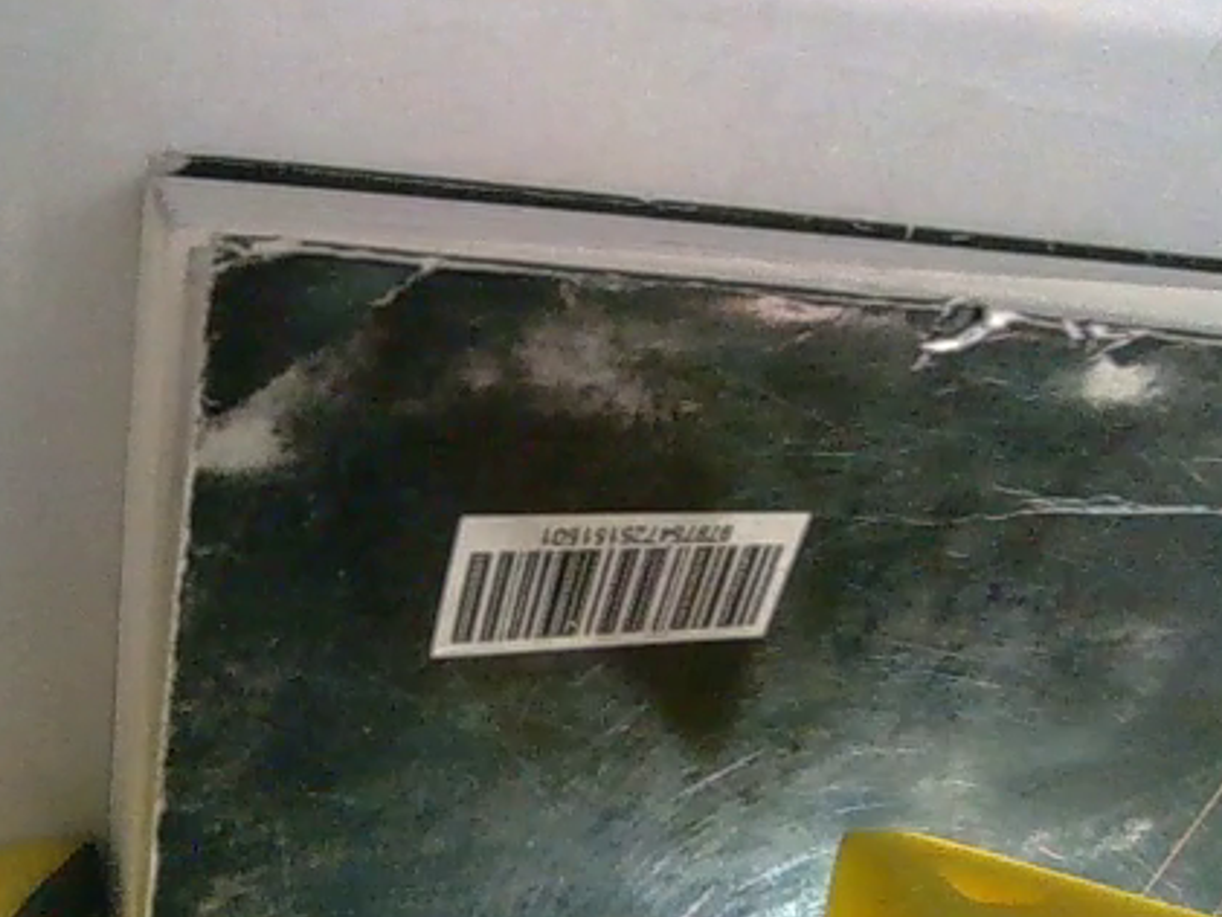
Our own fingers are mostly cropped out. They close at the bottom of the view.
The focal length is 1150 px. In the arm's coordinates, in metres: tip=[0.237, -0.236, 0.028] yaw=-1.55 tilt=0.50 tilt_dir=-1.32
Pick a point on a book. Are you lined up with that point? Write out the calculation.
Book: pixel (680, 787)
Going straight down, the gripper lands at: (468, 890)
Error right in the picture ≈ 0.013 m
Error up in the picture ≈ 0.011 m
Picture right, in the arm's axes = (cos(yaw), sin(yaw)) = (cos(-1.55), sin(-1.55)) = (0.021, -1.000)
Picture up, in the arm's axes = (-sin(yaw), cos(yaw)) = (1.000, 0.021)
Move = error right * picture right + error up * picture up = 0.013 * (0.021, -1.000) + 0.011 * (1.000, 0.021) = (0.011, -0.013) m
Goal = tip + move = (0.237, -0.236) + (0.011, -0.013) = (0.248, -0.249) m
Distance to move = sqrt(0.011^2 + (-0.013)^2) = 0.017 m
Lined up (within 0.02 m)? 0.017 < 0.02, so yes
